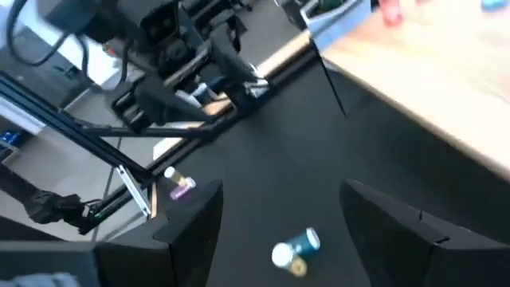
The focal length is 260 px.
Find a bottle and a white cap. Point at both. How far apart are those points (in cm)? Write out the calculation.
Bottle: pixel (395, 14), depth ≈ 35.6 cm
White cap: pixel (282, 256), depth ≈ 33.6 cm
Offset across the image ≈ 36.5 cm
Depth offset = 35.6 − 33.6 = 2.0 cm
Distance = √(offset across the image² + depth offset²) = √(36.5² + 2.0²) = 36.6 cm
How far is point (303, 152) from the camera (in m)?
0.51
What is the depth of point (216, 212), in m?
0.09
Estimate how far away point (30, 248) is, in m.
0.03
